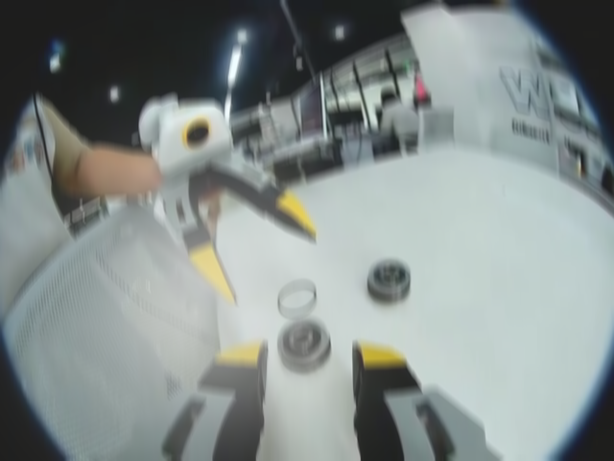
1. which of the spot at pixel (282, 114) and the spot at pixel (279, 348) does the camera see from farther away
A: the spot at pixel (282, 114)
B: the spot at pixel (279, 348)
A
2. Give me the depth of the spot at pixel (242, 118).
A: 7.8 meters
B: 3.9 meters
B
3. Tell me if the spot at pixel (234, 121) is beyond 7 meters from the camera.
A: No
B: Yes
A
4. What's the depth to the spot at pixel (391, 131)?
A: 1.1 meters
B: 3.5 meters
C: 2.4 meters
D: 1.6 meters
D
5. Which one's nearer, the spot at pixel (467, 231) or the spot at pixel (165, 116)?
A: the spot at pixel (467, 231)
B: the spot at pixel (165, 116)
B
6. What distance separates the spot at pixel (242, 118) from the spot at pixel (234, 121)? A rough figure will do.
0.2 meters
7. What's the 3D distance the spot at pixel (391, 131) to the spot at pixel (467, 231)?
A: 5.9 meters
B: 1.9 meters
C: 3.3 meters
B
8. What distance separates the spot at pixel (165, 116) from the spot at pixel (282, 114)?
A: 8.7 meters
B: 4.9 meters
B
